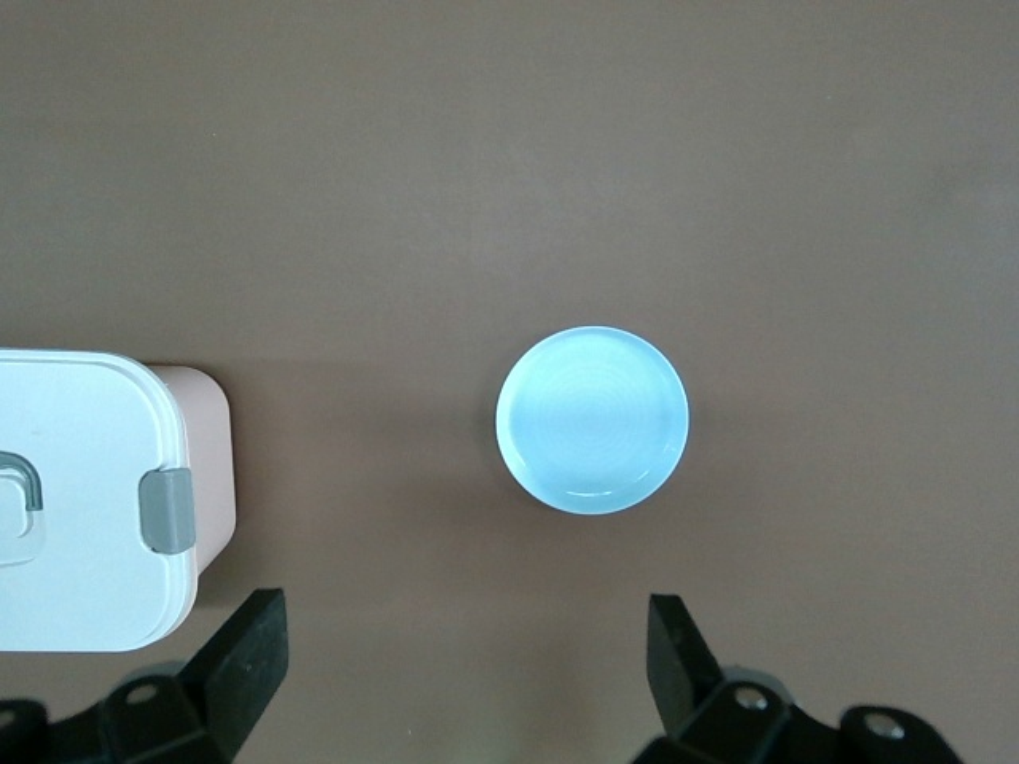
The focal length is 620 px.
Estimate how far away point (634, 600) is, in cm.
63.5
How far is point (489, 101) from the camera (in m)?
0.567
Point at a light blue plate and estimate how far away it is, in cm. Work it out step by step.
Location: (593, 413)
Edges: (497, 420), (688, 420)
Size in pixels = 688 - 497 = 191 px
True size ≈ 18.2 cm
Distance from the camera = focal length × true size / size in pixels = 620 × 18.2 / 191 = 59.1 cm
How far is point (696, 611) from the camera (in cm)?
63.6
